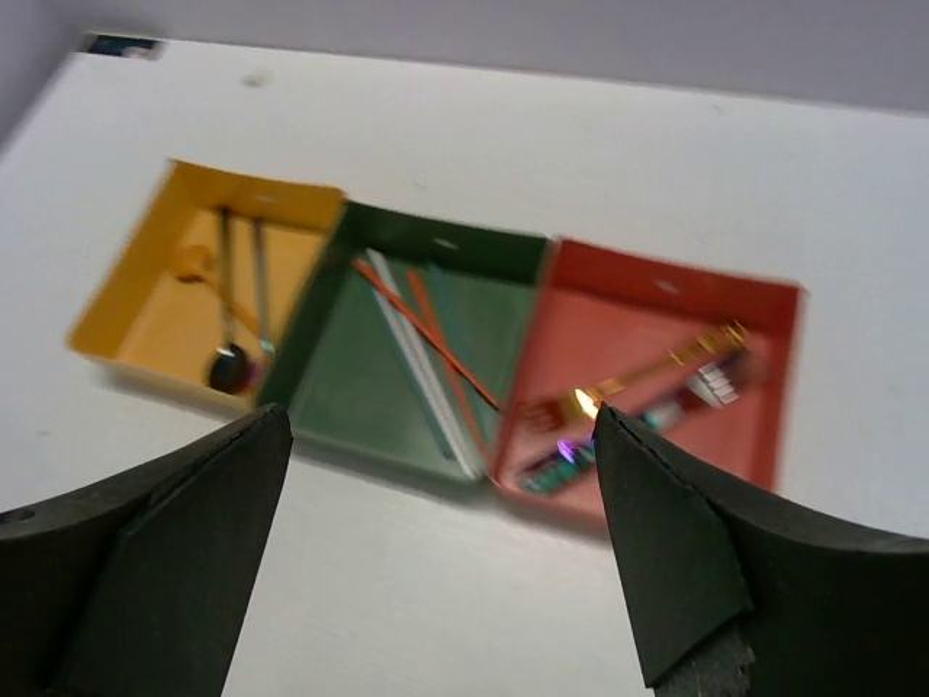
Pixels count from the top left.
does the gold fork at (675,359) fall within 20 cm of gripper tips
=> no
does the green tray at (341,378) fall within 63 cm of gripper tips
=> yes
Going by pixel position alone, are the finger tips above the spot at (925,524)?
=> yes
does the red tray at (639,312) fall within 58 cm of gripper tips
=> yes
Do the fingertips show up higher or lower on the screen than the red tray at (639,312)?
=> lower
